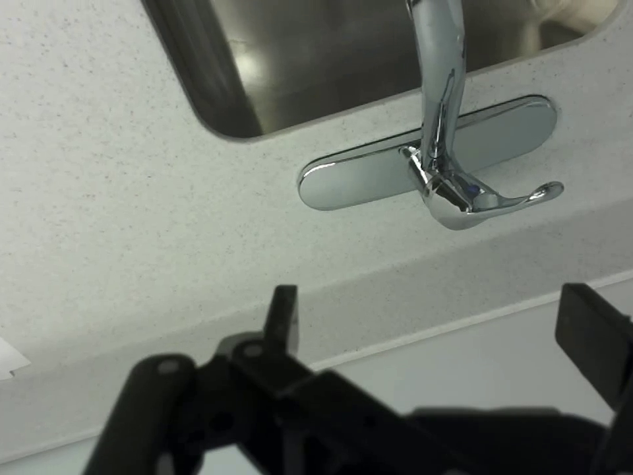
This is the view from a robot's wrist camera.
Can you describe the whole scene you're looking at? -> I'm looking down at a pale speckled countertop with a stainless steel sink set into it. A shiny chrome faucet with a single handle stands on an oval plate beside the sink, with its spout reaching over the basin. My black gripper shows along the bottom of the view, in front of a low backsplash and a plain wall.
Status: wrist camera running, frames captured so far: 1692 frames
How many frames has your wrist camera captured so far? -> My wrist camera has captured 1692 frames so far.
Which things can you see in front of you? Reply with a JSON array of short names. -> ["faucet", "faucet handle", "base plate", "sink", "countertop", "backsplash", "wall", "white paper-like corner", "black gripper"]
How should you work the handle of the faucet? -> Grip its free end and move it gently.
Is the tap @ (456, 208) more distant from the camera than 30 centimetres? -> yes
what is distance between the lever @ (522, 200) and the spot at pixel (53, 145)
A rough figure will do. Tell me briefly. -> Just about 37 centimetres.
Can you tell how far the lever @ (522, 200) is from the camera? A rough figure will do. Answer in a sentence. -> That's 31 centimetres.
